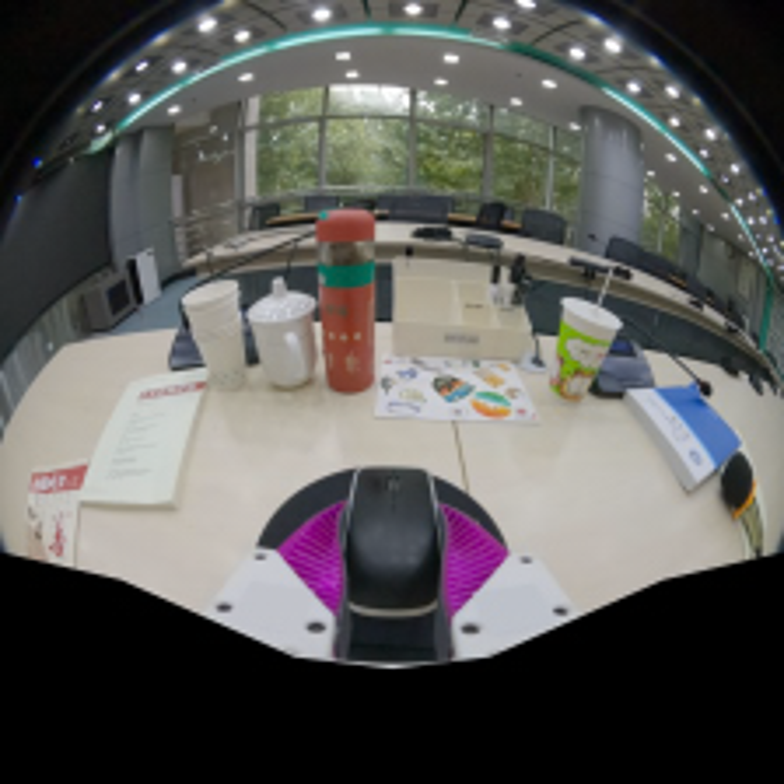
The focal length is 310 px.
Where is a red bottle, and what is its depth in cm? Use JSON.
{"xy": [348, 239], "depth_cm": 28.5}
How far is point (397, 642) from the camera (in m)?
0.16
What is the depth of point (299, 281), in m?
1.61
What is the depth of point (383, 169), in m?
3.78
